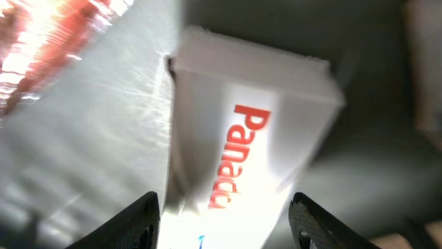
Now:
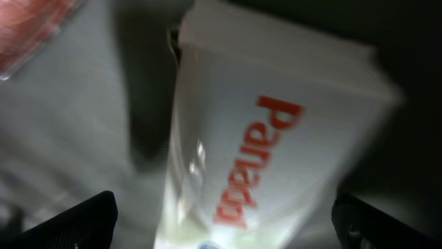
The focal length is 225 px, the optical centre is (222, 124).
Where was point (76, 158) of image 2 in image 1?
[89, 163]
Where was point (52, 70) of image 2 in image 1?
[73, 90]
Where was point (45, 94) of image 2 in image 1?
[66, 109]
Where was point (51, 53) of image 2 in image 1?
[73, 77]
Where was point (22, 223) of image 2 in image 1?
[38, 225]
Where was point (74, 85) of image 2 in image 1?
[90, 101]
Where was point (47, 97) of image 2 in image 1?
[68, 112]
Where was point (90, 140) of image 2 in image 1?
[101, 146]
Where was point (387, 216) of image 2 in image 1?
on the gripper
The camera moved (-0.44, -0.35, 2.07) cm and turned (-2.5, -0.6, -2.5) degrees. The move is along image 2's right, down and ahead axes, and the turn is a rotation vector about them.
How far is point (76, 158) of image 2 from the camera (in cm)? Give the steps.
Same point in image 1: (89, 163)
Lens distortion: small
Corrected for the turn = (89, 163) rotated by (2.5, 0.6, 2.5) degrees = (92, 147)
Parallax in x = 92 − 76 = 16 px
Pixels from centre = 92 − 222 = -130 px
Depth = (focal length × move right − pixels from centre × move ahead) ÷ parallax = (225 × (-0.44) − (-130) × 2.07) ÷ 16 = (-99 − (-269.1)) ÷ 16 = 170.1 ÷ 16 = 10.6 cm
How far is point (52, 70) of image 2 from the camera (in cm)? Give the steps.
Same point in image 1: (73, 90)
Lens distortion: small
Corrected for the turn = (73, 90) rotated by (2.5, 0.6, 2.5) degrees = (77, 74)
Parallax in x = 77 − 52 = 25 px
Pixels from centre = 77 − 222 = -145 px
Depth = (focal length × move right − pixels from centre × move ahead) ÷ parallax = (225 × (-0.44) − (-145) × 2.07) ÷ 25 = (-99 − (-300.15)) ÷ 25 = 201.15 ÷ 25 = 8.0 cm
